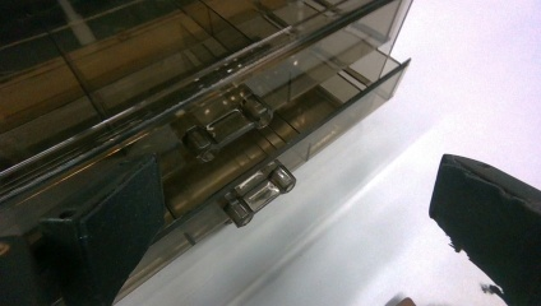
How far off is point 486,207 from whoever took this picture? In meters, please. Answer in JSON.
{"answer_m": 0.069}

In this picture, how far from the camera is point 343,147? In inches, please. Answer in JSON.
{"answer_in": 8.0}

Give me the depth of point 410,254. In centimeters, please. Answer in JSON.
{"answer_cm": 16.4}

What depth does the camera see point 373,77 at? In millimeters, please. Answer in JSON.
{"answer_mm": 171}

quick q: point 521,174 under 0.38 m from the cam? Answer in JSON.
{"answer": true}

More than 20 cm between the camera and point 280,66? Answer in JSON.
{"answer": false}

